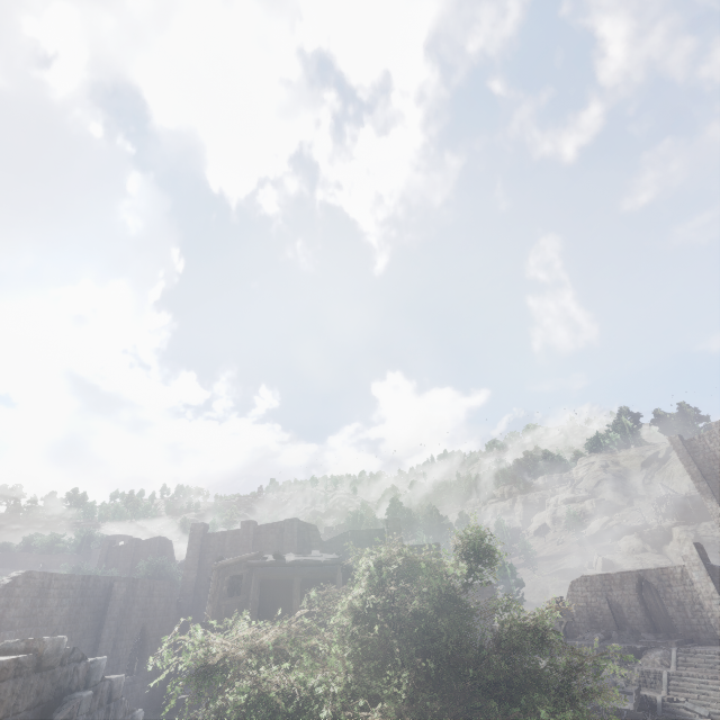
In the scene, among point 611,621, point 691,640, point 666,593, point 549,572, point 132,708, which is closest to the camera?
point 132,708

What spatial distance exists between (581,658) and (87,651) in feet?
92.1

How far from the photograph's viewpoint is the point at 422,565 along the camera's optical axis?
5426 millimetres

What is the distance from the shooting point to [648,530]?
6209 cm

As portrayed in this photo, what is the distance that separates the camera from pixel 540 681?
6.11m

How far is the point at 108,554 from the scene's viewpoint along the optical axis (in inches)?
2234

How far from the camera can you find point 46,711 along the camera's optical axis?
609cm

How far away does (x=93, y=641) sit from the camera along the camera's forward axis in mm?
22141

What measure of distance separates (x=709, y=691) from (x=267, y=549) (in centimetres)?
3219

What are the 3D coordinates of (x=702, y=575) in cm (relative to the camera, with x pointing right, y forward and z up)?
(2593, 2725, -1631)

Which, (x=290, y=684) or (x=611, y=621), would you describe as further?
(x=611, y=621)

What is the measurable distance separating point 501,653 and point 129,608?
29.1m

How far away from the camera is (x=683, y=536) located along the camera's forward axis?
188 feet

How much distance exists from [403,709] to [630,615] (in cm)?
3821

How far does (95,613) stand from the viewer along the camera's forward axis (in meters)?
22.4

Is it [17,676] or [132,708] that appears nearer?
[17,676]

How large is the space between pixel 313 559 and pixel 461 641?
1546cm

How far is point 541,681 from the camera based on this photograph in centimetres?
619

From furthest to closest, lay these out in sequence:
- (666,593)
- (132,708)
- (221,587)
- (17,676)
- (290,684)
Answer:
(666,593) → (221,587) → (132,708) → (17,676) → (290,684)

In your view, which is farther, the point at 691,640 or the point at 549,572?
the point at 549,572

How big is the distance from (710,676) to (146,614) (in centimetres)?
3776

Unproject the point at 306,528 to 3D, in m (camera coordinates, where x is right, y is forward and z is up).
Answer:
(-5.15, 34.72, -16.22)

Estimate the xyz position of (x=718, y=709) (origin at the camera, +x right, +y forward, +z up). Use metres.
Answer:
(20.61, 20.70, -20.09)
